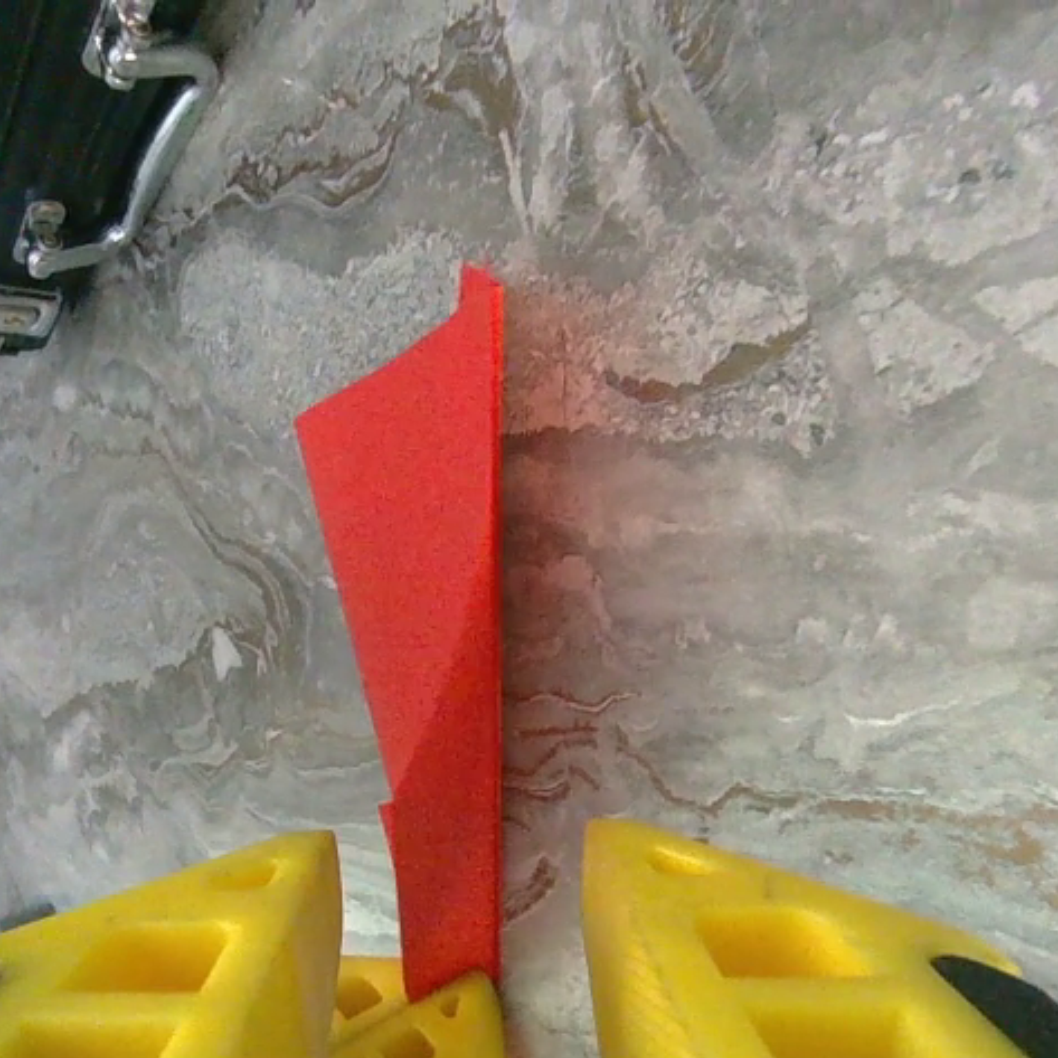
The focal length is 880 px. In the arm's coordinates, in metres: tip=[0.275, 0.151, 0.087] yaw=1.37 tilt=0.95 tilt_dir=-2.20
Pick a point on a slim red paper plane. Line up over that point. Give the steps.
Slim red paper plane: pixel (401, 448)
Going straight down, the gripper lands at: (820, 726)
Gap right in the image ≈ -0.095 m
Gap up in the image ≈ 0.046 m
Image right, in the arm's axes = (cos(yaw), sin(yaw)) = (cos(1.37), sin(1.37)) = (0.199, 0.980)
Image up, in the arm's axes = (-sin(yaw), cos(yaw)) = (-0.980, 0.199)
Move = gap right × image right + gap up × image up = -0.095 × (0.199, 0.980) + 0.046 × (-0.980, 0.199) = (-0.064, -0.084) m
Target = tip + move = (0.275, 0.151) + (-0.064, -0.084) = (0.211, 0.067) m
Length of the move = √((-0.064)² + (-0.084)²) = 0.106 m
Lined up to begin with (within 0.02 m)? 0.106 ≥ 0.02, so no
